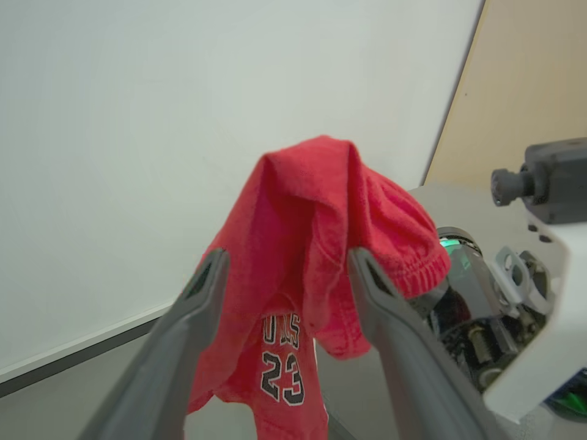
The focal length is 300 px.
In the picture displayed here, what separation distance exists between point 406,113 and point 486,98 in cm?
42.9

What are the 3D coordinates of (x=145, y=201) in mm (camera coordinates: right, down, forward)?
(-316, -40, 629)

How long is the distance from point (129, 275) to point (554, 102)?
1.700 metres

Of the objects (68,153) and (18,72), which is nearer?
(18,72)

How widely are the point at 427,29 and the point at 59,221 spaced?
4.595 ft

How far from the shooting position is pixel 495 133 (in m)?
1.424

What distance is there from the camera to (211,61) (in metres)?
0.628

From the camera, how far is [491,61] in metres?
1.376

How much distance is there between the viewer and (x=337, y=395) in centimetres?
50.0

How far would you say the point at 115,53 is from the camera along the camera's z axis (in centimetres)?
50.0

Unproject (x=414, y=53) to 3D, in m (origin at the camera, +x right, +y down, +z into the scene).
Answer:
(0.478, -0.655, 1.203)

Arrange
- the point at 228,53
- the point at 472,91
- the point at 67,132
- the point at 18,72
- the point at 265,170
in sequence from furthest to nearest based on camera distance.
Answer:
the point at 472,91, the point at 228,53, the point at 67,132, the point at 18,72, the point at 265,170

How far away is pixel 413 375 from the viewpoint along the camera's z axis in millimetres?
64

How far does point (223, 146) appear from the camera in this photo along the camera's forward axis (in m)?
0.723

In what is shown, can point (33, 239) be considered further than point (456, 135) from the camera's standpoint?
No

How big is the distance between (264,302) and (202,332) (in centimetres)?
5.7

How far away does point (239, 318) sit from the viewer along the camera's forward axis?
134 millimetres

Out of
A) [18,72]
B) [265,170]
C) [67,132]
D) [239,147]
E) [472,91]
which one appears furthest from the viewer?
[472,91]

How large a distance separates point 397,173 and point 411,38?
0.582 meters

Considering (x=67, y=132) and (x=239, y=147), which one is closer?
(x=67, y=132)

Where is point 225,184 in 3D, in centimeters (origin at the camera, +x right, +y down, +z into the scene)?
(-17.4, -9.1, 76.6)

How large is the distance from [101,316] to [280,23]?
31.45 inches

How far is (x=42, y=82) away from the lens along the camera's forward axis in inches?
17.36
